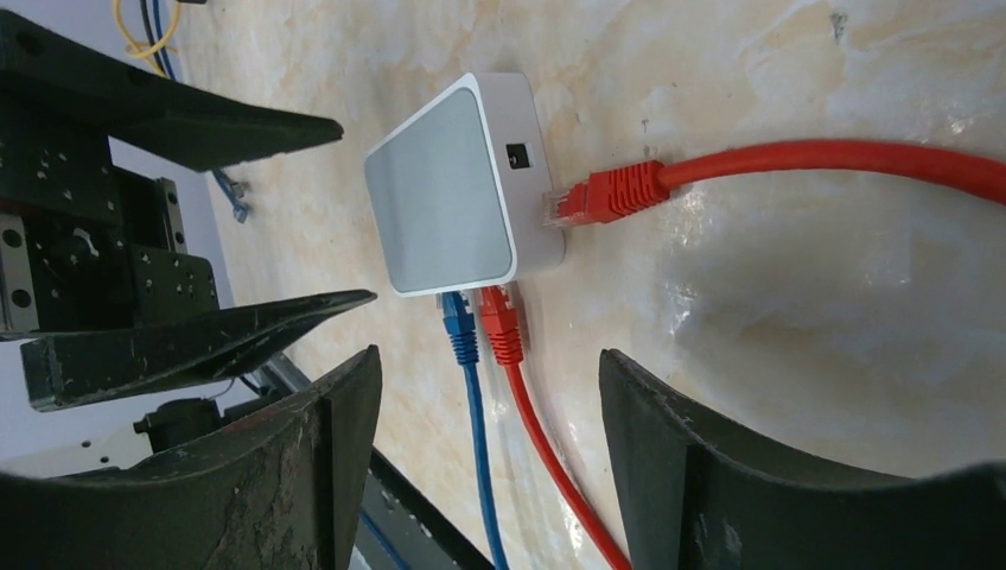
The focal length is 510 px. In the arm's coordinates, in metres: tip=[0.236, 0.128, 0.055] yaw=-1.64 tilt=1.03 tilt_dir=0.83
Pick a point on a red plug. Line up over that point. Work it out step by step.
Red plug: pixel (619, 190)
Going straight down, the gripper lands at: (596, 324)
Offset right in the picture: about 0.013 m
Offset up in the picture: about 0.047 m
Picture right, in the arm's axes = (cos(yaw), sin(yaw)) = (cos(-1.64), sin(-1.64)) = (-0.069, -0.998)
Picture up, in the arm's axes = (-sin(yaw), cos(yaw)) = (0.998, -0.069)
Move = offset right * picture right + offset up * picture up = 0.013 * (-0.069, -0.998) + 0.047 * (0.998, -0.069) = (0.046, -0.016) m
Target = tip + move = (0.236, 0.128) + (0.046, -0.016) = (0.282, 0.112) m
Distance to move = sqrt(0.046^2 + (-0.016)^2) = 0.049 m
Lined up before the move (within 0.02 m)? 0.049 >= 0.02, so no
